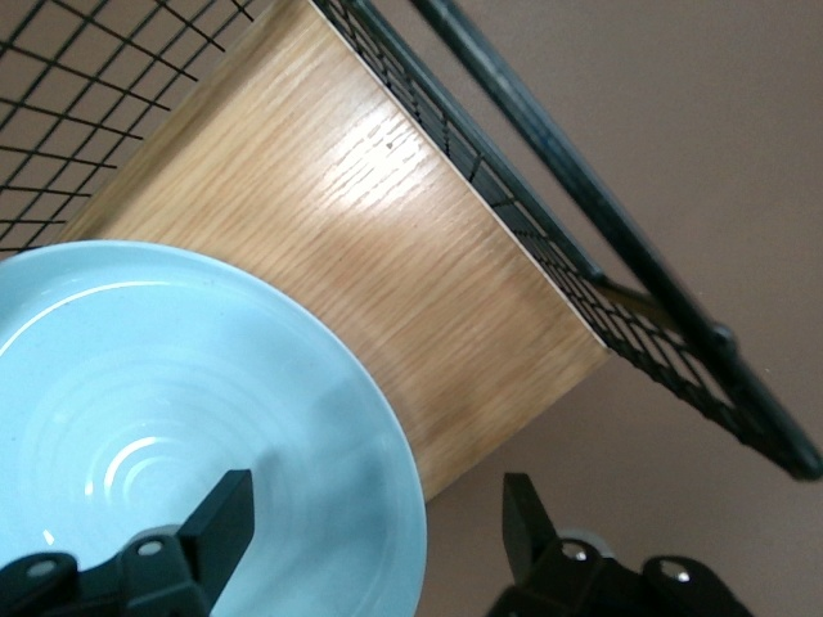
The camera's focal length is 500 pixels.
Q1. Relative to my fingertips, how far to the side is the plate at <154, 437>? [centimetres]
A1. Left 8.0 cm

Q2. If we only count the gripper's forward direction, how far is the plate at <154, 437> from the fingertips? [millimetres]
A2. 11 mm

